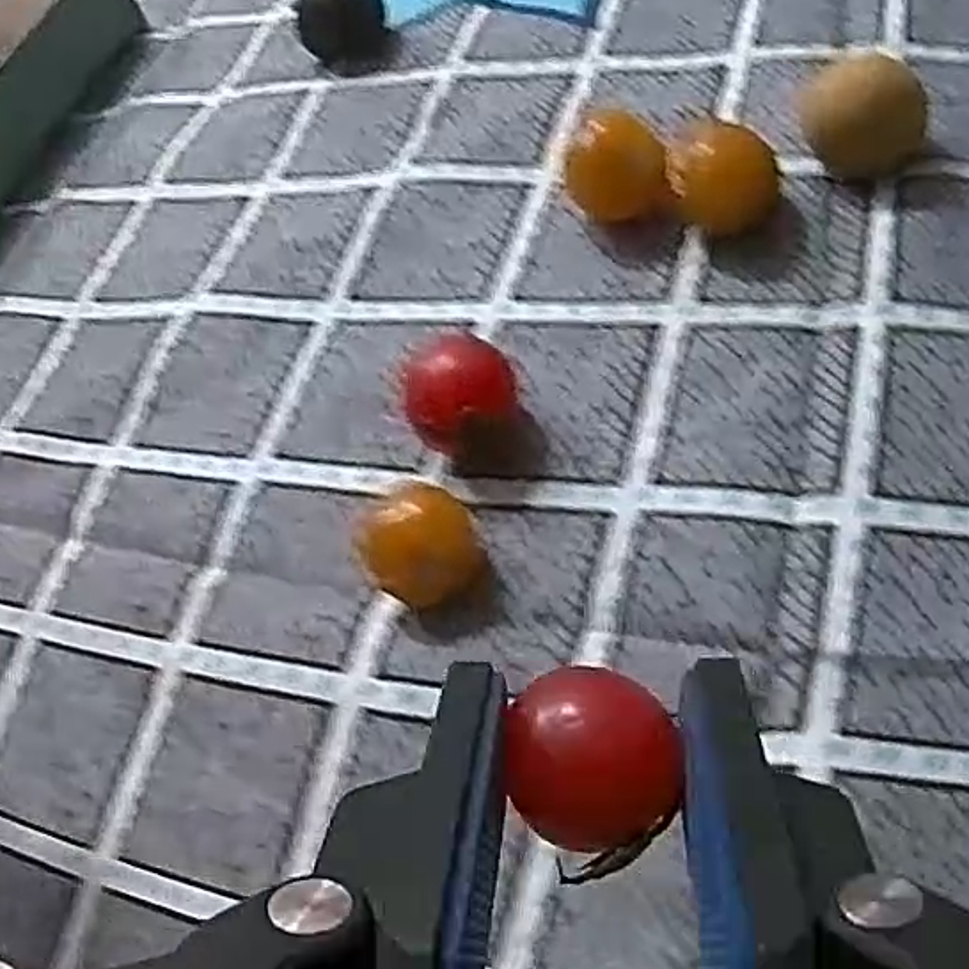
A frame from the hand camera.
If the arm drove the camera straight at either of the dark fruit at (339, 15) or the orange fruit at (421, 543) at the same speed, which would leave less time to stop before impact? the orange fruit
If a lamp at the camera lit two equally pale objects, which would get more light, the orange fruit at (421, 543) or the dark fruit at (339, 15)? the orange fruit
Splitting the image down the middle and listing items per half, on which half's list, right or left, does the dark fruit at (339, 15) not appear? right
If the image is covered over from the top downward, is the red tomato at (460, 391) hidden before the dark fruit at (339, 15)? no
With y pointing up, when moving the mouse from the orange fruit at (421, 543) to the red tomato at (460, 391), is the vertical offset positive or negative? positive
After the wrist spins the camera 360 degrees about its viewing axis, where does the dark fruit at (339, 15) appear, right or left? left
